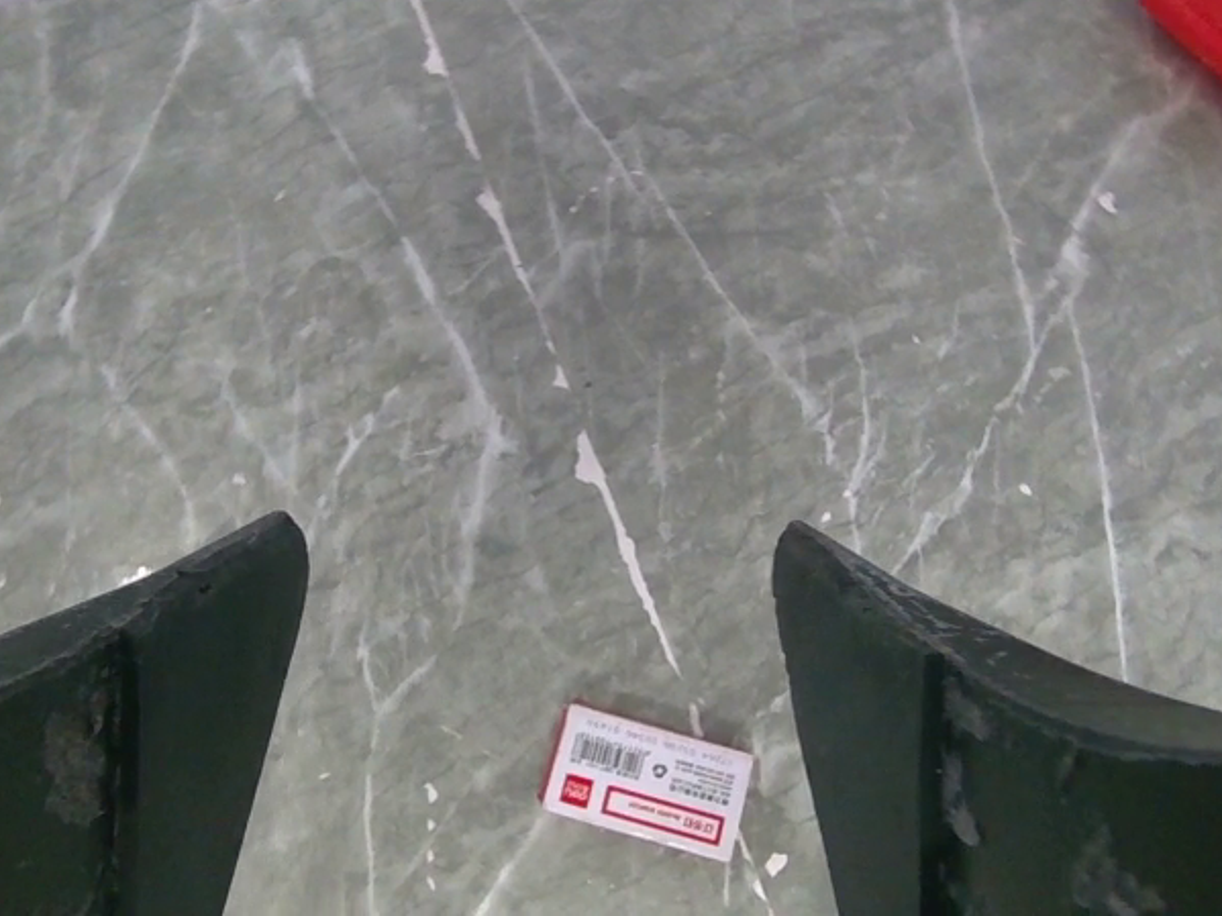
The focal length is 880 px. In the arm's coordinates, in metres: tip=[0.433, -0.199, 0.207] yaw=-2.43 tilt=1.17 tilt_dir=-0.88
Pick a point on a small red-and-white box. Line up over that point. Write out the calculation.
Small red-and-white box: pixel (643, 782)
Where the gripper would land: (535, 620)
Gap right in the picture ≈ 0.039 m
Gap up in the picture ≈ -0.057 m
Picture right, in the arm's axes = (cos(yaw), sin(yaw)) = (cos(-2.43), sin(-2.43)) = (-0.757, -0.653)
Picture up, in the arm's axes = (-sin(yaw), cos(yaw)) = (0.653, -0.757)
Move = gap right × picture right + gap up × picture up = 0.039 × (-0.757, -0.653) + (-0.057) × (0.653, -0.757) = (-0.067, 0.018) m
New position = tip + move = (0.433, -0.199) + (-0.067, 0.018) = (0.366, -0.181) m
Length of the move = √((-0.067)² + 0.018²) = 0.069 m
Lined up to begin with (within 0.02 m)? 0.069 ≥ 0.02, so no
